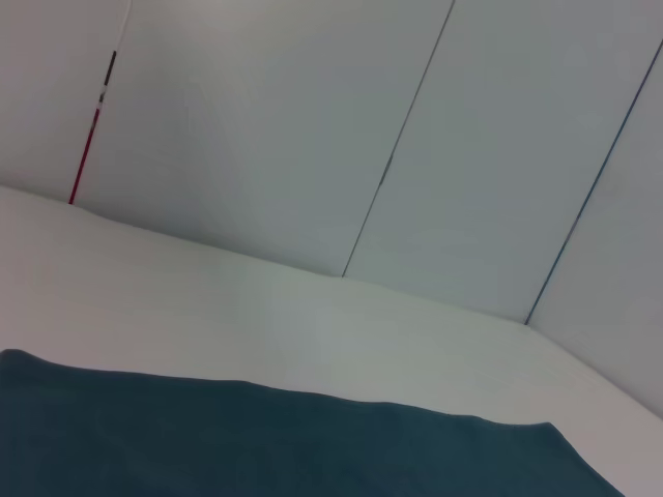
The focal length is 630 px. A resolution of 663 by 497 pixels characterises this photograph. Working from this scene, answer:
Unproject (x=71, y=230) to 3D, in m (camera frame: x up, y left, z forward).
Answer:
(0.025, 0.283, 0.711)

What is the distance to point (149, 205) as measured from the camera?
2.723 feet

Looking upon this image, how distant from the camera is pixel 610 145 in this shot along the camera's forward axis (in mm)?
1040

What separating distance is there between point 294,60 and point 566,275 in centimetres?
58.8

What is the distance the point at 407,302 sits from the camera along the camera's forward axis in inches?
37.67

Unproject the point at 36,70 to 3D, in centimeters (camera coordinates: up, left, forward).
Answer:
(21.0, 33.2, 73.6)

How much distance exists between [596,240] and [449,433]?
0.608 m

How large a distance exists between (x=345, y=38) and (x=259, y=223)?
10.78 inches

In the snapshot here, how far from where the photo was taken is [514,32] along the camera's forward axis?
914mm

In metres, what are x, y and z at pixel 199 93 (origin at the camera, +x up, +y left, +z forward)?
(0.202, 0.159, 0.803)

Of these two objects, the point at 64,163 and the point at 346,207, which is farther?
the point at 346,207

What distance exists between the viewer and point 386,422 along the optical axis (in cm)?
53.4

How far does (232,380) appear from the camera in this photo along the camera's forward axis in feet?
1.642

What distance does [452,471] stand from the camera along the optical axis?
0.497 m

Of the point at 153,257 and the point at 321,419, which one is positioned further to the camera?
the point at 153,257

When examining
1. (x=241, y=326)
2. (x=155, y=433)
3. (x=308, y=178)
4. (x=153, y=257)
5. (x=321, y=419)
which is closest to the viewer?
(x=155, y=433)

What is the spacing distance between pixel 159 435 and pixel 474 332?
627 millimetres

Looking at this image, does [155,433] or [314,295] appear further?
[314,295]

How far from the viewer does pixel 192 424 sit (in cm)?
42.7

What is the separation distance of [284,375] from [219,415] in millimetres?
115

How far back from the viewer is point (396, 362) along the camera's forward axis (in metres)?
0.691

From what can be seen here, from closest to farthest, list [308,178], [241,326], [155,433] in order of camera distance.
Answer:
1. [155,433]
2. [241,326]
3. [308,178]

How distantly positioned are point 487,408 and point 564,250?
1.682ft
